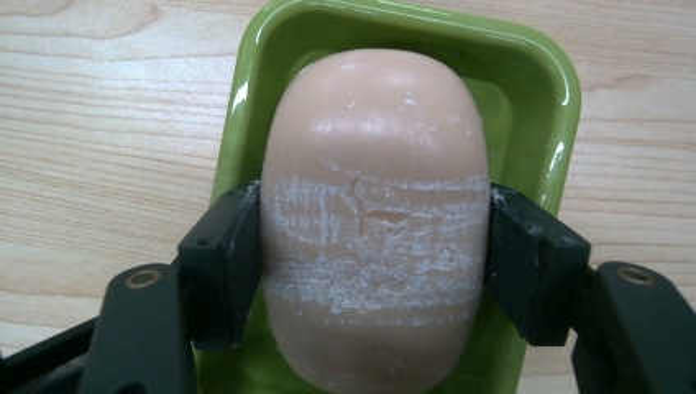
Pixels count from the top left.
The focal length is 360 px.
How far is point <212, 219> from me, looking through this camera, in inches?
Seen from the camera, point <212, 219> lies at a depth of 2.8 in.
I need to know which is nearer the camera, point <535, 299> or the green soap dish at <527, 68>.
Depth-wise, of point <535, 299> and the green soap dish at <527, 68>, the nearer is point <535, 299>.
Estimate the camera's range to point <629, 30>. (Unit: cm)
Point <629, 30> appears at a camera distance of 12.7 cm.
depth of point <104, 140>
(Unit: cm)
The range from the camera to point <104, 140> is 13.1 cm.
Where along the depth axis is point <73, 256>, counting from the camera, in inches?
In camera coordinates, point <73, 256> has a depth of 5.2 in.
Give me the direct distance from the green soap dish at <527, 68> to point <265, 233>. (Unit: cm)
The straight-line distance between the green soap dish at <527, 68> and point <265, 233> is 8.0 cm.
